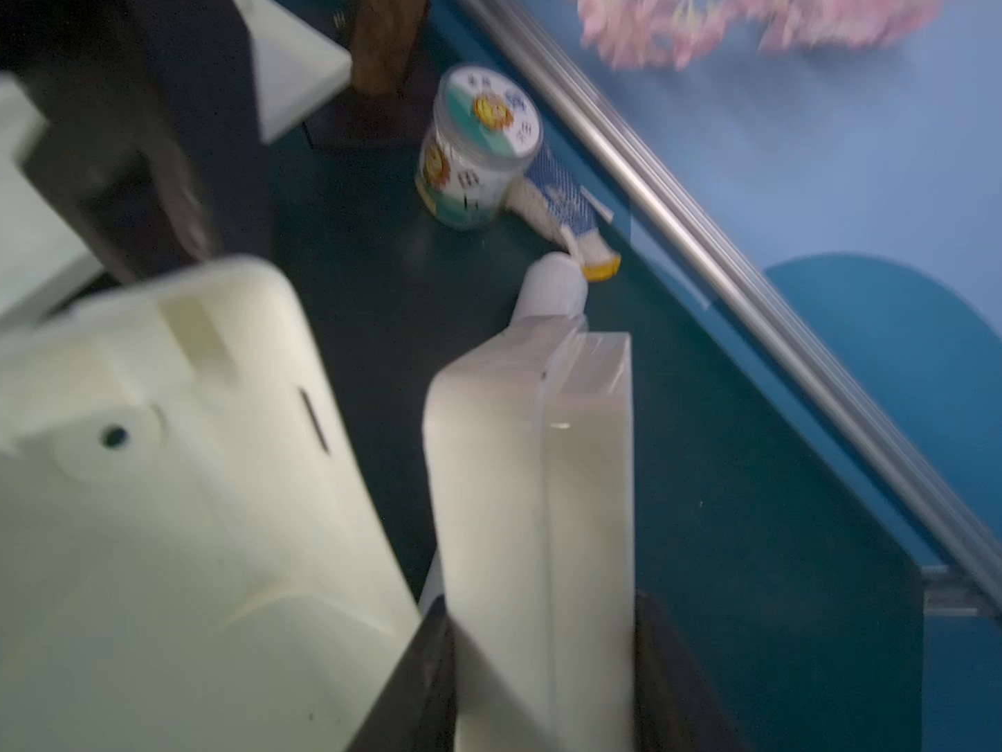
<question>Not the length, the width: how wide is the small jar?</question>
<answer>0.08 metres</answer>
